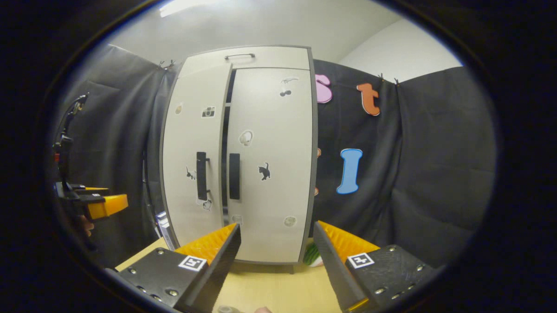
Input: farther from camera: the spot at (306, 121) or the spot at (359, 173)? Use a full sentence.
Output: Of the spot at (306, 121) and the spot at (359, 173), the one farther from the camera is the spot at (359, 173).
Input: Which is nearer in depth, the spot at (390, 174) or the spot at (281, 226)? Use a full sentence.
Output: From the camera's viewpoint, the closer of the spot at (390, 174) and the spot at (281, 226) is the spot at (281, 226).
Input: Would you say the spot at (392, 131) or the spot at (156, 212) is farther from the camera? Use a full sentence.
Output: As for the spot at (392, 131) and the spot at (156, 212), the farther away is the spot at (392, 131).
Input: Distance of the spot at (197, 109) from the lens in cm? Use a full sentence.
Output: The distance from the camera to the spot at (197, 109) is 36.8 cm.
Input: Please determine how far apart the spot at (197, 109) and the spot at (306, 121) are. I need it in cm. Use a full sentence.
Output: In the real scene, the spot at (197, 109) and the spot at (306, 121) are separated by 32.5 cm, point to point.
